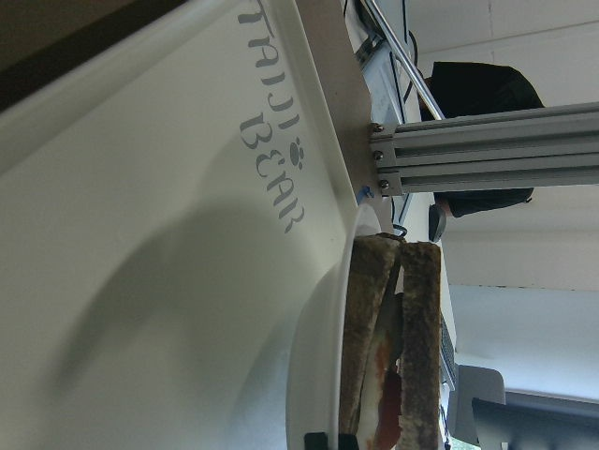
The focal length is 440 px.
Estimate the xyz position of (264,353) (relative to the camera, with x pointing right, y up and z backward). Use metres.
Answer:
(-0.020, -0.071, -0.246)

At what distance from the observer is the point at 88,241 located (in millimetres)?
148

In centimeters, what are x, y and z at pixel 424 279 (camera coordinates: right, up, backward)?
(5.4, -2.3, -18.8)

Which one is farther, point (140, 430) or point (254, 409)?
point (254, 409)

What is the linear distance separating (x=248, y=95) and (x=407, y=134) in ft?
0.67

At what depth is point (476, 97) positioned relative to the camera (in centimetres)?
130.6

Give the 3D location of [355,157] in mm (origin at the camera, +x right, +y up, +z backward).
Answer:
(48, 61, -380)

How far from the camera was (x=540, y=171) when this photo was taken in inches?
14.59

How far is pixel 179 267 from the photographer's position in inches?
7.36

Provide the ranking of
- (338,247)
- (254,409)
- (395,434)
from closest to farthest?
(395,434), (254,409), (338,247)

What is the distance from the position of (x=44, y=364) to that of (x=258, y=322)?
0.12 meters

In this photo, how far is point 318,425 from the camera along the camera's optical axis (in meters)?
0.16

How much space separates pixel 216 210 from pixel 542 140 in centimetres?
28.8

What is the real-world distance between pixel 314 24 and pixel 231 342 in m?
0.23

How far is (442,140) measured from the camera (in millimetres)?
385

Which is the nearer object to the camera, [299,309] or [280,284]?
[280,284]

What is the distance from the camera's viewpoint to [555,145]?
13.79 inches

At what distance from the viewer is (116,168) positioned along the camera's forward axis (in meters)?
0.16

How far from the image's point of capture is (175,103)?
0.614 ft

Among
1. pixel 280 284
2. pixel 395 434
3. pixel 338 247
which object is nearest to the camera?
pixel 395 434

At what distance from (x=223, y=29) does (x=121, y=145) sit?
0.09 m

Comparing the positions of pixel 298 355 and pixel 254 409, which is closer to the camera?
pixel 298 355

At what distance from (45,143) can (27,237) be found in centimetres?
3.0
